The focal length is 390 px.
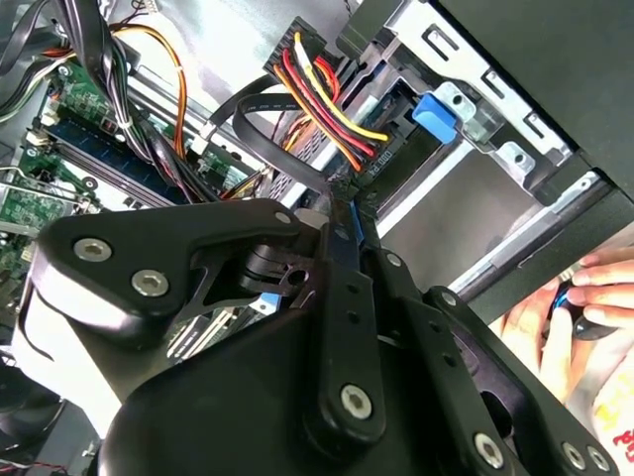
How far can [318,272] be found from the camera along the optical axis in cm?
9.9

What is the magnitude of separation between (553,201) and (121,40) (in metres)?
0.279

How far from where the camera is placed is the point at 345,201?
0.457 feet

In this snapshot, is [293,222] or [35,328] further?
[293,222]

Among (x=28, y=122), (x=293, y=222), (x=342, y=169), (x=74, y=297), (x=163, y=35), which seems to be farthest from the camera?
(x=28, y=122)

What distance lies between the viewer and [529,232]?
15.8 centimetres

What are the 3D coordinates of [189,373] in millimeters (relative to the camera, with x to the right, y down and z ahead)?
(-20, 22, 63)

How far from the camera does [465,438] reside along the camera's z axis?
6.4 centimetres

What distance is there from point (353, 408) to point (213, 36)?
0.273 meters

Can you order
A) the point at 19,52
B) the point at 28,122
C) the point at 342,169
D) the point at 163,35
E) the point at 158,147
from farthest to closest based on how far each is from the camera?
the point at 28,122, the point at 163,35, the point at 158,147, the point at 19,52, the point at 342,169

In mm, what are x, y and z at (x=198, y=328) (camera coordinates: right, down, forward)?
(-90, 71, 302)

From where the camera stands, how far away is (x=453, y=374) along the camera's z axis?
79mm

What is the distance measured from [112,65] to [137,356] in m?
0.179

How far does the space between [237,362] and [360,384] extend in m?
0.022

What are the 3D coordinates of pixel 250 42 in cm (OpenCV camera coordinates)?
(-4.5, -13.3, 26.9)

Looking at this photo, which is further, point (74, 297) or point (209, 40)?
point (209, 40)

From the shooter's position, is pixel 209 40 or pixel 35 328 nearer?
pixel 35 328

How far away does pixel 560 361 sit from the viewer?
0.359 m

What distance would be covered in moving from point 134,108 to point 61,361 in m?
0.187

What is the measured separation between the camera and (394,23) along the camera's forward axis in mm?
116

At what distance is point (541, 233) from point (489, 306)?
0.038 meters

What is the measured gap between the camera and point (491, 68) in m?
0.122

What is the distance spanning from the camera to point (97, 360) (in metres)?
0.067
